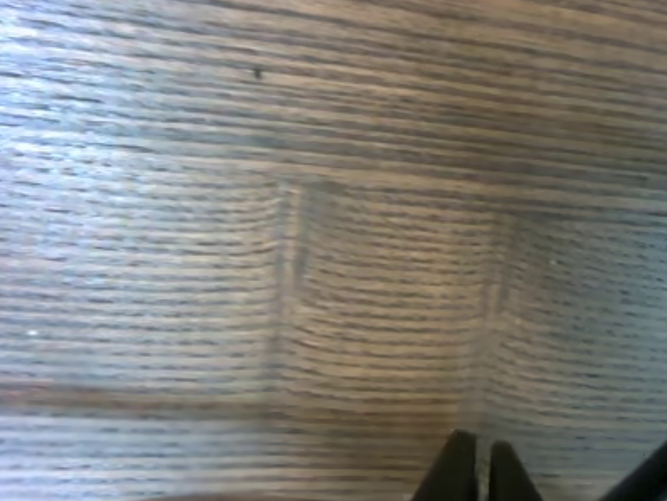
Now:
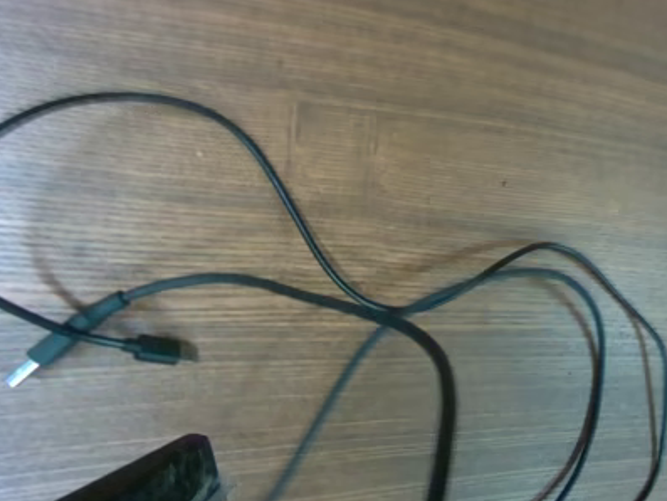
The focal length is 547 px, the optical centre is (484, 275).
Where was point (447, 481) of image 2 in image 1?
out of view
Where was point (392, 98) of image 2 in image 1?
[549, 166]
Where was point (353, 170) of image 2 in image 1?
[435, 351]
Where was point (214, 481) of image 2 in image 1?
on the gripper
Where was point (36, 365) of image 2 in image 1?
out of view
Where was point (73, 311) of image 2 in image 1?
out of view
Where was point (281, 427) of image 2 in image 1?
out of view
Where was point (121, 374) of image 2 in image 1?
out of view
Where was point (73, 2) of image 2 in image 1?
out of view
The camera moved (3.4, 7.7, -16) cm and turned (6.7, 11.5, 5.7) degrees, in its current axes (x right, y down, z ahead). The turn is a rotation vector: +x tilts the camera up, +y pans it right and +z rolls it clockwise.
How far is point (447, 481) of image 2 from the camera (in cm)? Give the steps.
Match in image 1: out of view, so can't triangulate
Estimated depth ~ 28.6 cm
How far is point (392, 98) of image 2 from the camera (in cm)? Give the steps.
Match in image 1: (549, 166)
Lens distortion: small
Without the rotation = (549, 166) rotated by (-6.7, -11.5, -5.7) degrees = (431, 231)
Disparity in y = 231 - 98 = 133 px
Pixels from centre = 231 - 275 = -44 px
Depth = (focal length * move down - pixels from centre * move ahead) / disparity = (547 * 7.7 - (-44) * (-16)) / 133 = (4211.9 - 704) / 133 = 3507.9 / 133 = 26.4 cm
